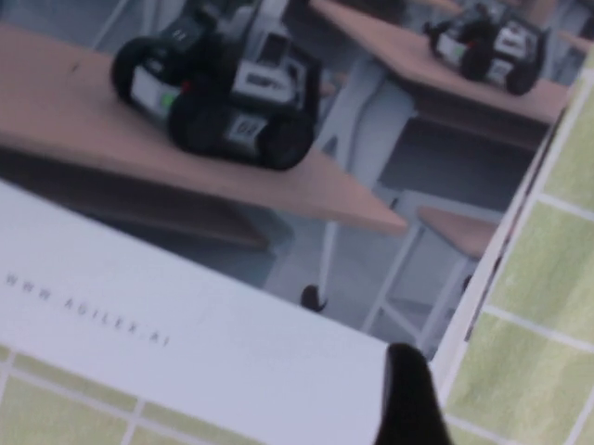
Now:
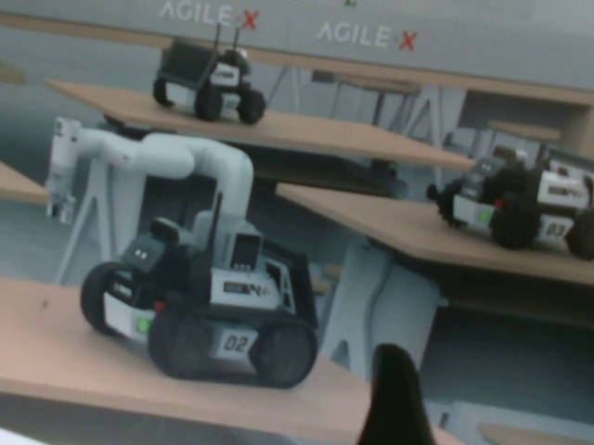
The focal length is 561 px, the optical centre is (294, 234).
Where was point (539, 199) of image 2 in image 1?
[495, 47]
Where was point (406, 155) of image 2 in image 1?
out of view
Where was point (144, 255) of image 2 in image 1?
[182, 36]
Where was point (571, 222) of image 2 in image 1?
[511, 67]
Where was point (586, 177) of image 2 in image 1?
[527, 37]
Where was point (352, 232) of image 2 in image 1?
[358, 48]
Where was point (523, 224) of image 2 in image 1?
[483, 63]
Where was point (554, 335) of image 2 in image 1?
[488, 149]
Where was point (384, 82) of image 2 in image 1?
out of view
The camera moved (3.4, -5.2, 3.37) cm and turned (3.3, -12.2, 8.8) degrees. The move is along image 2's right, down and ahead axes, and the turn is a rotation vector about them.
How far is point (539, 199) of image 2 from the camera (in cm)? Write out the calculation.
Same point in image 1: (495, 47)
Lens distortion: small
With the camera's turn undone = (495, 47) rotated by (-3.3, 12.2, -8.8) degrees = (604, 25)
Parallax in y = 25 - 199 = -174 px
Pixels from centre = 25 - 234 = -209 px
Depth = (focal length · move down - pixels from centre · move ahead) / parallax = (561 · (-5.2) - (-209) · 3.37) / (-174) = (-2917.2 - (-704.33)) / (-174) = -2212.87 / (-174) = 12.7 cm
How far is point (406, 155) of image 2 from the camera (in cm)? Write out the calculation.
Same point in image 1: out of view, so can't triangulate
Depth by eye ≈ 13.3 cm
